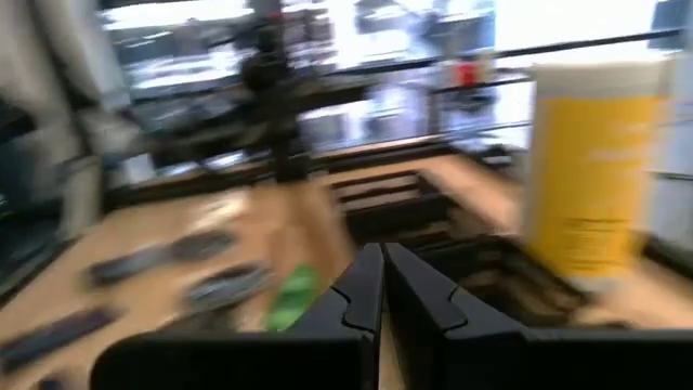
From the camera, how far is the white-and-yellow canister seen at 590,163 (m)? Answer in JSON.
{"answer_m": 0.289}
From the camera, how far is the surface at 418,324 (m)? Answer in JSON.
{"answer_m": 0.070}
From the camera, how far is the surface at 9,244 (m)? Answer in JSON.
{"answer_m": 0.583}
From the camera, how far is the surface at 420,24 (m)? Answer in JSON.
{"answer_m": 3.329}
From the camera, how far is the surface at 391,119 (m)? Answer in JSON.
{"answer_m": 3.528}
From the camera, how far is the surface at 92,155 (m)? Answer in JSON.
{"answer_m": 0.648}
